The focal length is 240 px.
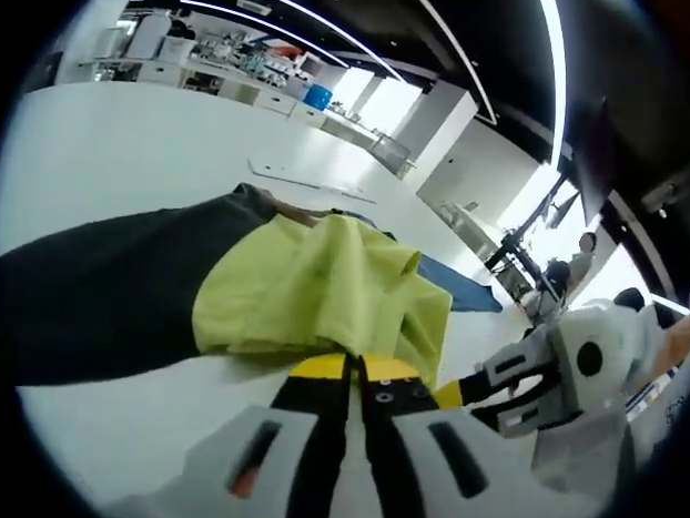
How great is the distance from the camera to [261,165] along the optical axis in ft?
1.113

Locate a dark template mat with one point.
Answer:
(98, 301)

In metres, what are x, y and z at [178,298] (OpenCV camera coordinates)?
(-0.108, 0.026, 0.121)

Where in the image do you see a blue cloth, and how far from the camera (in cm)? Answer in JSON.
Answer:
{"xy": [457, 285], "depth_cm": 41.3}

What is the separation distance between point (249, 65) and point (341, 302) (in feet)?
19.703

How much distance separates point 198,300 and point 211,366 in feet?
0.147

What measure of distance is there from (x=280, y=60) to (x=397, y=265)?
662.1cm

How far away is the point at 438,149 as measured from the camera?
405.5 centimetres

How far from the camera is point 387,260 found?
19.6 cm

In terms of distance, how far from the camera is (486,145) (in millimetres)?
4022

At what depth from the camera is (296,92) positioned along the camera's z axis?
86.09 inches

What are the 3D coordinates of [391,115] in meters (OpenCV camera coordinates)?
(1.088, -3.443, 4.780)

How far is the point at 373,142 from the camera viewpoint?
9.583ft

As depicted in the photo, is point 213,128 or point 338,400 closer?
point 338,400

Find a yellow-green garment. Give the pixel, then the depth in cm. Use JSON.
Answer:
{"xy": [318, 290], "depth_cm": 14.8}

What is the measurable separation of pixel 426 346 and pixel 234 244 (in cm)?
18.6

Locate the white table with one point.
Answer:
(152, 140)

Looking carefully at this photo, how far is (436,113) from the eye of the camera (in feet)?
11.949

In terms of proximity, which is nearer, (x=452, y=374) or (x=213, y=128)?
(x=452, y=374)

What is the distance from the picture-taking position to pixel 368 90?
514.6cm

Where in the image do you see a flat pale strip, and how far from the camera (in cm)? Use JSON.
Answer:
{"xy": [310, 179], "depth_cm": 40.2}

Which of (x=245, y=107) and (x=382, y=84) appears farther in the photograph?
(x=382, y=84)
